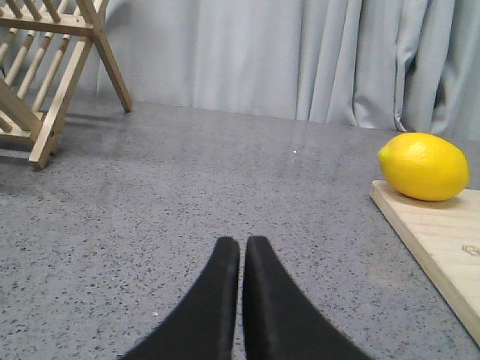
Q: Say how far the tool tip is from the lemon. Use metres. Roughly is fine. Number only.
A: 0.31
